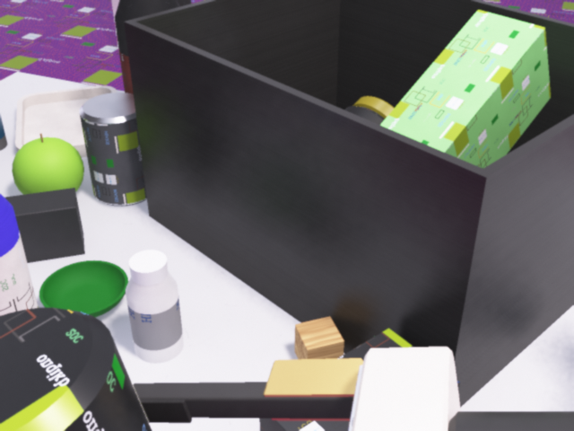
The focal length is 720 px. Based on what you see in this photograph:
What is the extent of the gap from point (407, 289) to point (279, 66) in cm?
39.5

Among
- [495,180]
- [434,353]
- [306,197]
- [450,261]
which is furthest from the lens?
[306,197]

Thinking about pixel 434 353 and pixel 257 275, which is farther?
pixel 257 275

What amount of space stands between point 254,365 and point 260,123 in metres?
0.203

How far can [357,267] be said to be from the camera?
56.1 centimetres

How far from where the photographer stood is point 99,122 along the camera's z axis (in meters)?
0.755

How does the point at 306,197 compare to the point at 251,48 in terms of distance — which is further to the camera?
the point at 251,48

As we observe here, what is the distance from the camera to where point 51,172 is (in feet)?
2.552

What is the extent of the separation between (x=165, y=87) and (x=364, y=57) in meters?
0.297

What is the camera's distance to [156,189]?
762 mm

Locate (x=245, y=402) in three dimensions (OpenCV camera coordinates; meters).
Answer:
(-0.017, 0.078, 0.299)

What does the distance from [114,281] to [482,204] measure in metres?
0.382

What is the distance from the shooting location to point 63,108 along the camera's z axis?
3.370ft

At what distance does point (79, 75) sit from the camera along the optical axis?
2704 mm

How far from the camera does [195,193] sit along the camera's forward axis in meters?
0.704

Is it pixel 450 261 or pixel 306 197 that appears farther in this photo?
pixel 306 197

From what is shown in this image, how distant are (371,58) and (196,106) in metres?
0.299

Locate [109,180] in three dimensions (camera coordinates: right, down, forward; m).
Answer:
(-0.196, -0.039, 0.793)

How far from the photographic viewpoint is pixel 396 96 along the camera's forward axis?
85.5 centimetres

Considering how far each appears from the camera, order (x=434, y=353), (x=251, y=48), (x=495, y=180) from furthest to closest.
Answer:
(x=251, y=48) > (x=495, y=180) > (x=434, y=353)

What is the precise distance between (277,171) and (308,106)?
0.258 feet

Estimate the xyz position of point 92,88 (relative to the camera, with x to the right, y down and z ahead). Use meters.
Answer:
(-0.283, -0.185, 1.049)

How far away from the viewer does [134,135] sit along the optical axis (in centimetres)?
77.3
